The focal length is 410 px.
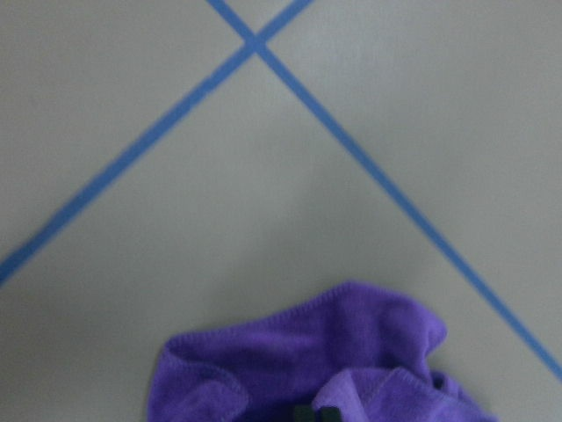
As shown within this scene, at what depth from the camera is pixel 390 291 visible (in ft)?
0.961

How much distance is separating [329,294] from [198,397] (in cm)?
10.7

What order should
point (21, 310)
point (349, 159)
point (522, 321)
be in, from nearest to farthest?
point (21, 310) → point (349, 159) → point (522, 321)

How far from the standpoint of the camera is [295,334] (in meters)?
0.275

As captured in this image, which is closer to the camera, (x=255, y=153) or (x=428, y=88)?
(x=255, y=153)

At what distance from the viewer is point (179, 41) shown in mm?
282

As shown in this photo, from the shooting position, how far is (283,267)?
0.931 ft

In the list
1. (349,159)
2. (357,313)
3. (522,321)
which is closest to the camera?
(357,313)

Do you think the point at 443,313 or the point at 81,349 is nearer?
the point at 81,349

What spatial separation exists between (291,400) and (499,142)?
268 millimetres

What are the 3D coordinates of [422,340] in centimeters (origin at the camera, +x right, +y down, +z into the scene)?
(9.5, 8.8, 27.4)

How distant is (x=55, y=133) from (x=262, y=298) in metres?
0.170

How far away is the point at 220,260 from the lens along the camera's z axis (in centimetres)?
27.3

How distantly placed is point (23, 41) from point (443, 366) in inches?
14.47

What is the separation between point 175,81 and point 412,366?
0.250 m

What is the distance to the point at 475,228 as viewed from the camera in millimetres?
331

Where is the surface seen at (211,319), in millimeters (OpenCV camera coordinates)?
(-47, 72, 266)

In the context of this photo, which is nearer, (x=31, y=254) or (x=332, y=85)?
(x=31, y=254)

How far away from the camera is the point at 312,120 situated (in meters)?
0.302

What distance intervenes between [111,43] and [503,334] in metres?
0.364

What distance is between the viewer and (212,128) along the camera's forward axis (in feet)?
0.924

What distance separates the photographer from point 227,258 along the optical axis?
27.4 cm

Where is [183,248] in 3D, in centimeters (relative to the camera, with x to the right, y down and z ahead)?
(-6.5, 2.5, 26.7)
